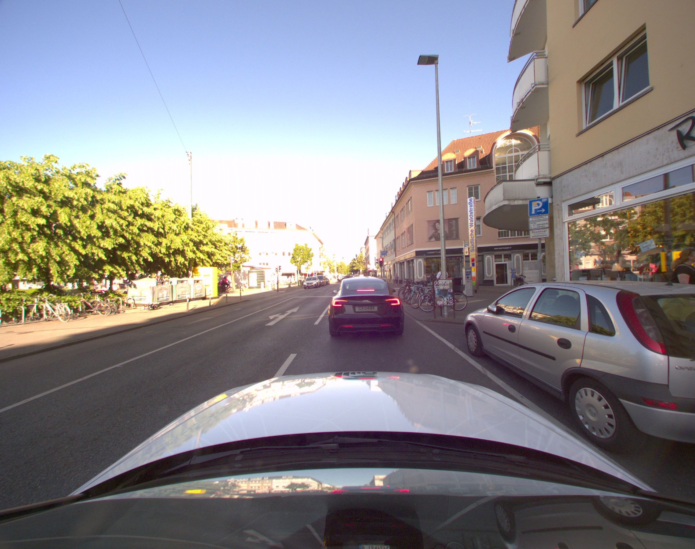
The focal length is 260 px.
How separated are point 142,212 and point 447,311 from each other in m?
16.8

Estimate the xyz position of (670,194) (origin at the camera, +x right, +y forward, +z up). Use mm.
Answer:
(6637, 5425, 1613)

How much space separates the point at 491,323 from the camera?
13.3 ft

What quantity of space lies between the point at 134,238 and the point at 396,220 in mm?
31400

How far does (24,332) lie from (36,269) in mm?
3074

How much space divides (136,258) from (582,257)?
20.2 metres

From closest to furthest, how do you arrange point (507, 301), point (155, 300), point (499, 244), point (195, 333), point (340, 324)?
1. point (507, 301)
2. point (340, 324)
3. point (195, 333)
4. point (155, 300)
5. point (499, 244)

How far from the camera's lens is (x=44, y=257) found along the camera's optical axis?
1011cm

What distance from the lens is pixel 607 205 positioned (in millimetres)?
6777

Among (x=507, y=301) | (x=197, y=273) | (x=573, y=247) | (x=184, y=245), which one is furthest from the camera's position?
(x=197, y=273)

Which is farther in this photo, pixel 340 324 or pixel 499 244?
pixel 499 244

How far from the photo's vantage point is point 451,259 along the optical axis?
26.3 m

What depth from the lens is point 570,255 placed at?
8117 millimetres

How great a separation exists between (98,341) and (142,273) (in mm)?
11150

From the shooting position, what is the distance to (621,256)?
8028mm

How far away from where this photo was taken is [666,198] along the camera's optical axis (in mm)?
5791

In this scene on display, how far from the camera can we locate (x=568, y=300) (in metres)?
2.83

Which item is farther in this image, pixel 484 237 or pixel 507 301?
pixel 484 237

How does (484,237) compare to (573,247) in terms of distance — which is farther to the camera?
(484,237)

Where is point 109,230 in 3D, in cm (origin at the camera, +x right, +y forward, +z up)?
(-1201, 1286, 210)

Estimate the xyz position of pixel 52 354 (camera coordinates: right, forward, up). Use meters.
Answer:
(-6.99, 6.07, -1.89)

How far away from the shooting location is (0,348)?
651cm

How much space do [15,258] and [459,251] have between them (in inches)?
1111
